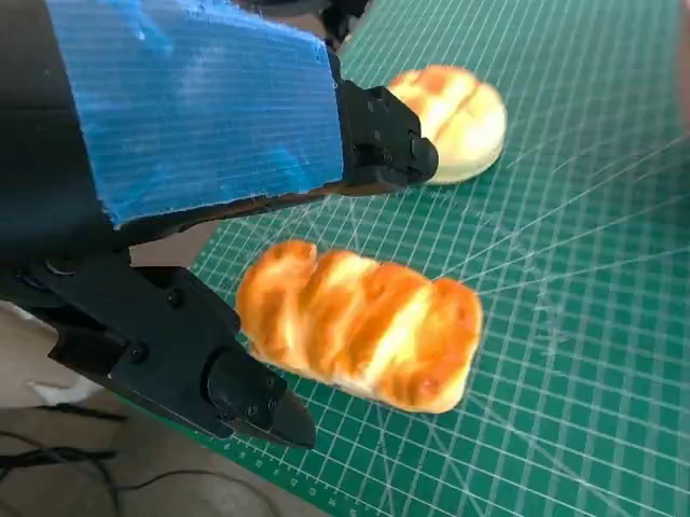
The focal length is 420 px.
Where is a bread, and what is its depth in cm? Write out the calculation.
Location: (458, 108)
Edges: (432, 65), (480, 173)
Span in pixels = sqrt((480 - 432)^2 + (173 - 65)^2) = 118 px
Physical span ≈ 6.7 cm
Distance = focal length * physical span / span in pixels = 420 * 6.7 / 118 = 23.8 cm
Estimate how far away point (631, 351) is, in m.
0.175
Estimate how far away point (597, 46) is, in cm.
28.8
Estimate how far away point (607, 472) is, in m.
0.154
